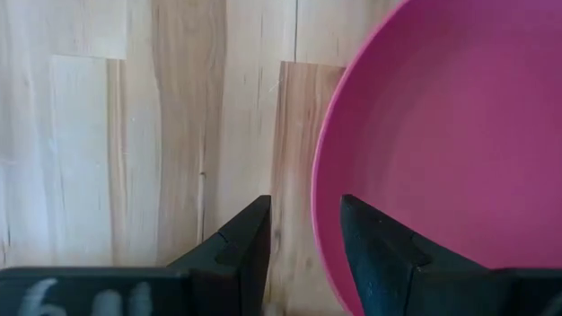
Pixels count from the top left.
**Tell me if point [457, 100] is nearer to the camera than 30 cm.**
Yes.

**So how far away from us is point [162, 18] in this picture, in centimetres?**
16.4 cm.

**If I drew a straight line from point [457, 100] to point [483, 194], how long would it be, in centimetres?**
6.4 cm.

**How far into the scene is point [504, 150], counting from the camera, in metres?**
0.181 m.

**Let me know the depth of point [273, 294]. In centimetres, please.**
19.6 cm.

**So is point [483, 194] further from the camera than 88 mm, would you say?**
Yes.

